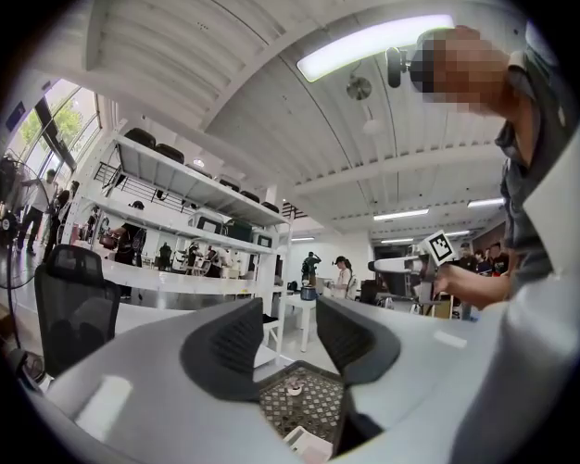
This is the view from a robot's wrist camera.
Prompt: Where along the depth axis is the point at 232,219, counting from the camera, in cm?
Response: 140.0 cm

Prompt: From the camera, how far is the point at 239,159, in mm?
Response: 1805 mm

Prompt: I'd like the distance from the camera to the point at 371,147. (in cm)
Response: 160.3 cm

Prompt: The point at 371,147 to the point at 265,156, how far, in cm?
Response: 158.4 cm

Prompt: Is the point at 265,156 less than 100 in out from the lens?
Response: Yes

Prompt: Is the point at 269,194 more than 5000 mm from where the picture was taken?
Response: No

